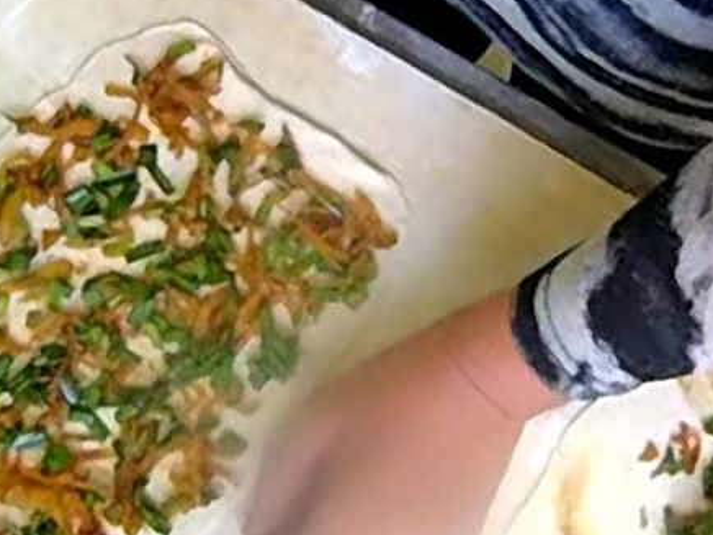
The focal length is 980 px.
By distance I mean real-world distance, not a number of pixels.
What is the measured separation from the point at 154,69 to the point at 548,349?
0.693 feet

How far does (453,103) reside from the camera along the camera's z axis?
44.7 centimetres

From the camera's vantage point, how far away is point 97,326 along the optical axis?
1.390ft

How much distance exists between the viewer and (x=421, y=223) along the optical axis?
1.449ft

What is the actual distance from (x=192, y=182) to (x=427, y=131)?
109 millimetres

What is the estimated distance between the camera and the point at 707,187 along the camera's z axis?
323mm

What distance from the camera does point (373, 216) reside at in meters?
0.437

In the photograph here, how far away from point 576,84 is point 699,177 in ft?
0.440

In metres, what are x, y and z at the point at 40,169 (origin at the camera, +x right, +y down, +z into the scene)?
(-0.141, -0.044, 0.423)

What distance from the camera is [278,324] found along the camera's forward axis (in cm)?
43.2

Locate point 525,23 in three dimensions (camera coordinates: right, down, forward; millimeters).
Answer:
(73, -107, 423)

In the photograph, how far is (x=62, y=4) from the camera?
0.441 meters

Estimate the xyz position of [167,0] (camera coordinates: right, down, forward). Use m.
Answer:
(-0.089, -0.125, 0.442)

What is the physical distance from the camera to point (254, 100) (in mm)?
437

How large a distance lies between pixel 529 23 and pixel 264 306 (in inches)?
6.59

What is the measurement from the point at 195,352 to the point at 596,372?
0.546 feet

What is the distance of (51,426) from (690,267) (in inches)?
10.48

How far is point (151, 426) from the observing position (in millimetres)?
423
